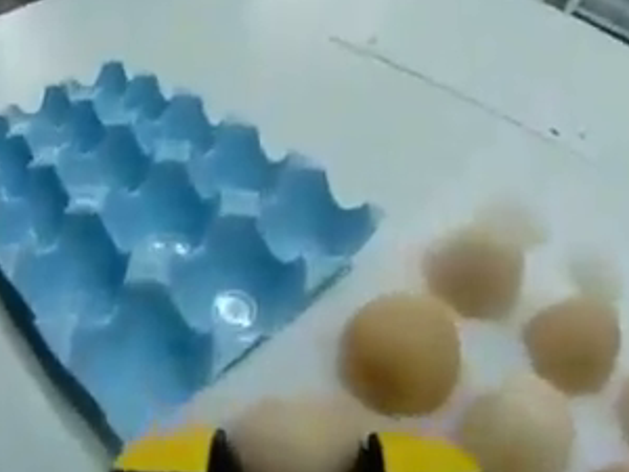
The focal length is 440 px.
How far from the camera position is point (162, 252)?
163 millimetres

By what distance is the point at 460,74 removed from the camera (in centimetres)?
38.8

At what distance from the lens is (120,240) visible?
17.3cm

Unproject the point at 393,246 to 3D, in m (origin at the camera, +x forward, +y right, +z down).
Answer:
(0.182, 0.033, 0.004)

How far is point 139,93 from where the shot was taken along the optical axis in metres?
0.261

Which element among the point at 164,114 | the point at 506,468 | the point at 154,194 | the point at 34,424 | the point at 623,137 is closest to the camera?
the point at 506,468

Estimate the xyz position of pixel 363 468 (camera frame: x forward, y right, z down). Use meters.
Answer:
(0.110, 0.014, 0.065)

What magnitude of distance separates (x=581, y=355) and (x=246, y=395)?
122 millimetres

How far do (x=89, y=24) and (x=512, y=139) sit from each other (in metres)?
0.462

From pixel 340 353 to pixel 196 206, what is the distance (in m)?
0.097

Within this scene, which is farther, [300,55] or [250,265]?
[300,55]

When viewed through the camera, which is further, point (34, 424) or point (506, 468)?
point (34, 424)

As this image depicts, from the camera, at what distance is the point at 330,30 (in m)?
0.428

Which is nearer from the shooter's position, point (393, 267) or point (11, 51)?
point (393, 267)

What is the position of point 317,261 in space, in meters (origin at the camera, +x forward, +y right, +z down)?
(0.172, 0.001, 0.010)

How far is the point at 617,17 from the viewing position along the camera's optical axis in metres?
1.654

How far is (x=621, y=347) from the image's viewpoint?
5.92 inches

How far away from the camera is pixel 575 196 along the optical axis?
0.903 feet

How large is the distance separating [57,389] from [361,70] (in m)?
0.333

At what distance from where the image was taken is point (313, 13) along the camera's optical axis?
0.463 m

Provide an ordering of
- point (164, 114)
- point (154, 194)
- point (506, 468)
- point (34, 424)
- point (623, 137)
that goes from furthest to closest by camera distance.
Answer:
point (623, 137) → point (164, 114) → point (154, 194) → point (34, 424) → point (506, 468)

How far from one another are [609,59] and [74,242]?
0.733 metres

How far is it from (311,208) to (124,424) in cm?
12.9
